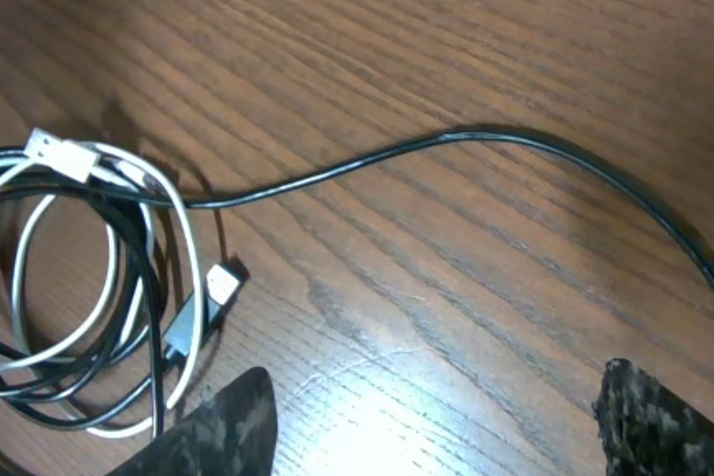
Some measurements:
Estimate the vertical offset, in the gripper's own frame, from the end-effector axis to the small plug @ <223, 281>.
It's 0.038 m down in the gripper's frame.
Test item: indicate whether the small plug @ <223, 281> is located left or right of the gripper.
Going by the photo, left.
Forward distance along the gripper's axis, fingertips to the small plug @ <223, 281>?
The small plug @ <223, 281> is 0.115 m ahead.
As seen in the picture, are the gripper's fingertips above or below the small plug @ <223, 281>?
The gripper's fingertips appear below the small plug @ <223, 281> in the picture.
